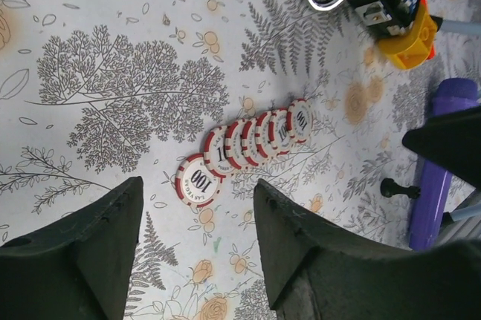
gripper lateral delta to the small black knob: Right 23.2 cm.
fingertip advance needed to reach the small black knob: 12.2 cm.
